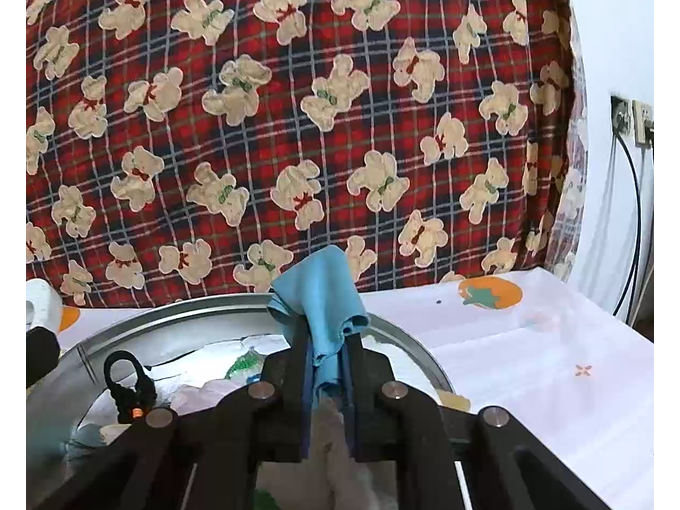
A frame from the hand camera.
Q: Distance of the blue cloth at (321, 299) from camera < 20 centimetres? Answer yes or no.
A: yes
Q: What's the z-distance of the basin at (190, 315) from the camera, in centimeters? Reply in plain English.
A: It's roughly 27.4 centimetres from the lens.
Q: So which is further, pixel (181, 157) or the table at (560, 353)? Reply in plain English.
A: Pixel (181, 157) lies farther out.
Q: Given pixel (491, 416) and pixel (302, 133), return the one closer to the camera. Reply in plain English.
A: Closer: pixel (491, 416)
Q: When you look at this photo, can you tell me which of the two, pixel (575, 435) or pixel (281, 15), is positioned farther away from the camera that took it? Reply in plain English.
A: pixel (281, 15)
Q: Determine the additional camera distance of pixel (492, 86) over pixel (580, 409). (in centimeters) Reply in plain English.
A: About 15.8 centimetres.
